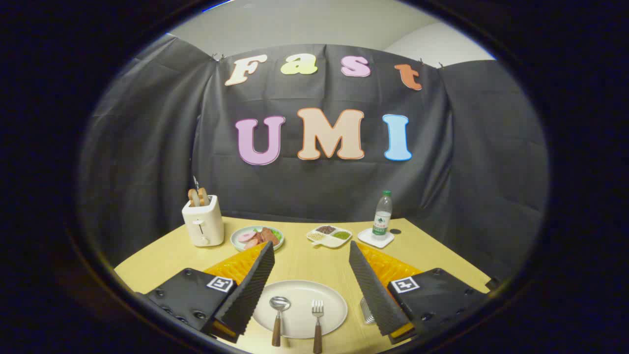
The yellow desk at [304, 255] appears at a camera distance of 0.50 m.
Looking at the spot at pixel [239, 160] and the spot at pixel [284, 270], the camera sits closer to the spot at pixel [284, 270].
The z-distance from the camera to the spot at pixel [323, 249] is 0.55 m.
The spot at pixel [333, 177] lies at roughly 0.80 m from the camera.
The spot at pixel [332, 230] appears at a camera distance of 0.69 m.
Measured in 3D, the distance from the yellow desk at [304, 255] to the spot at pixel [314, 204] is 0.36 m.
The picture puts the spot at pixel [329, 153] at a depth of 0.77 m.
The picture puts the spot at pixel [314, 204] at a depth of 0.82 m.
